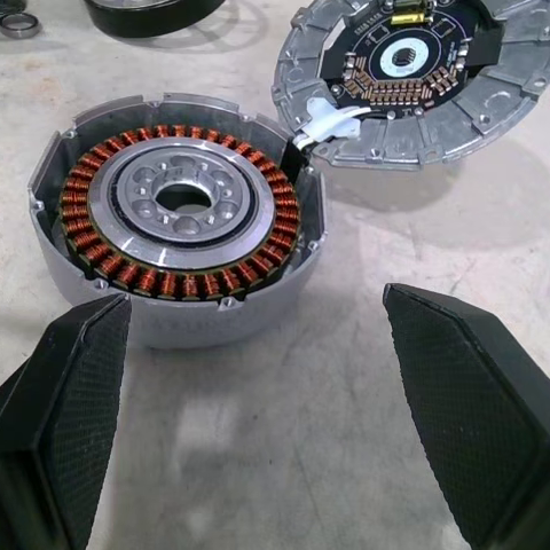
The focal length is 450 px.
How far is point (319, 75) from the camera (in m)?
0.134
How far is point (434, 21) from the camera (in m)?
0.122
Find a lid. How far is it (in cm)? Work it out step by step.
Location: (402, 85)
Edges: (274, 84), (548, 84)
Apparent span = 548 − 274 = 274 px
True span ≈ 7.0 cm
Distance = focal length × true span / apparent span = 450 × 7.0 / 274 = 11.5 cm
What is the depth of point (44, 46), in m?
0.191
